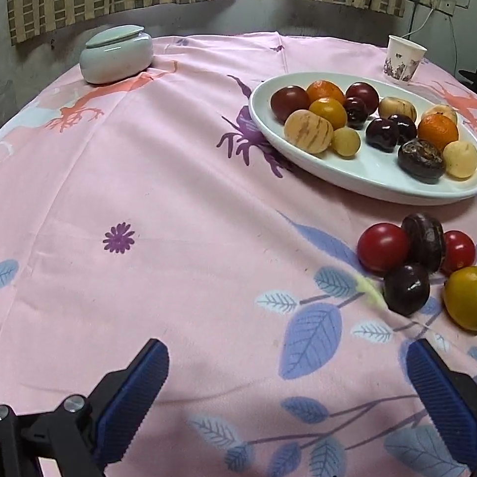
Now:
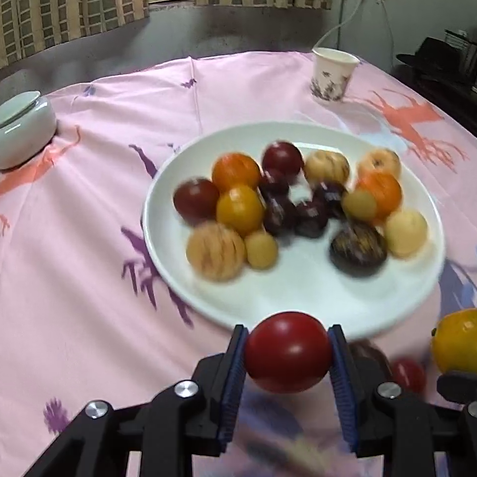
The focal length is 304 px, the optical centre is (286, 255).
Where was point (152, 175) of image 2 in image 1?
[248, 93]
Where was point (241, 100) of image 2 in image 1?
[323, 66]
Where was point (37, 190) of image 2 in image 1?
[134, 94]
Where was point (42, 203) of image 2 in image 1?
[139, 102]
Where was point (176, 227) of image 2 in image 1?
[269, 121]
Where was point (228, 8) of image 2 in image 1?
[309, 1]
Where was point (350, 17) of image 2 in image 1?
[419, 27]
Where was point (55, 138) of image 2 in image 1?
[150, 68]
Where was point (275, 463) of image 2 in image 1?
[342, 295]
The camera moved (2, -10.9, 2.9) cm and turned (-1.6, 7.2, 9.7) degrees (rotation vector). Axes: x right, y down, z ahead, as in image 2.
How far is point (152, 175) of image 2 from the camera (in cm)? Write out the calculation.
Same point in image 1: (248, 93)
Lens distortion: too large to triangulate
Depth ≈ 29.6 cm
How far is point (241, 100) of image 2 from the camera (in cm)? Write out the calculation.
Same point in image 1: (323, 66)
Lens distortion: too large to triangulate
Depth ≈ 41.7 cm
